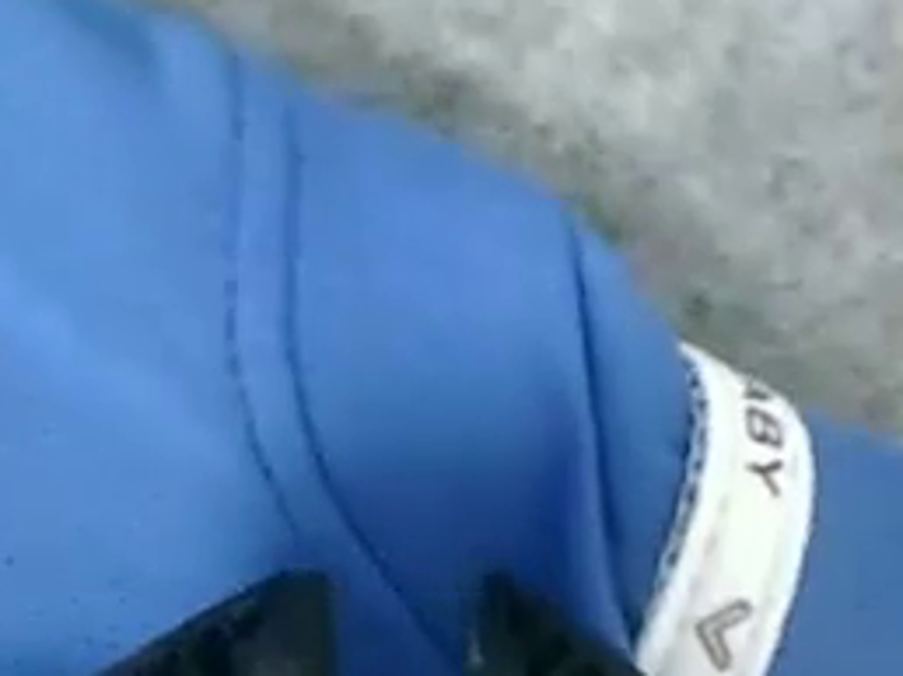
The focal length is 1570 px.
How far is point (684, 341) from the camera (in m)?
0.12
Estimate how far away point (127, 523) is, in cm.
12.1
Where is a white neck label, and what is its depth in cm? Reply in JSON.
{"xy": [729, 544], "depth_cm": 12.3}
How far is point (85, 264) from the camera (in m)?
0.12
